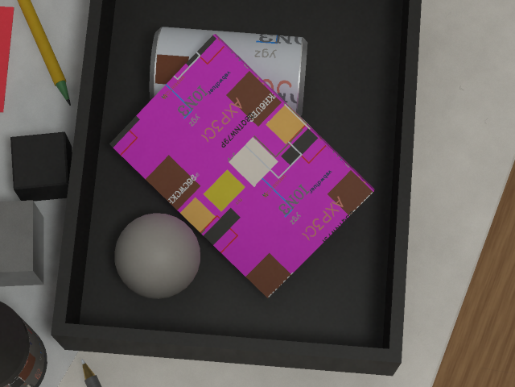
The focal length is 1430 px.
Tell me the distance between the camera and the ball. Give it in millimeters. A rough figure will do. Return JSON. Answer: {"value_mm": 1082}
Tell me the distance between the camera and the cube at (41, 166). Give it in millimeters. A rough figure will do. Return JSON. Answer: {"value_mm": 1126}
Tell me the distance between the camera and the book. Give it in millimeters. A rough figure will do. Return JSON. Answer: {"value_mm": 1114}
Can you estimate how wide the book actually is? Give it in millimeters. A rough figure will do. Return JSON. Answer: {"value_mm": 119}
I need the length of the book. Give it in millimeters. A rough figure will do. Return JSON. Answer: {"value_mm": 172}
What would you say the width of the cube at (41, 166) is? Give it in millimeters. A rough figure will do. Return JSON. Answer: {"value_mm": 45}
What's the actual width across the ball? Give it in millimeters. A rough figure will do. Return JSON. Answer: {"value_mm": 65}
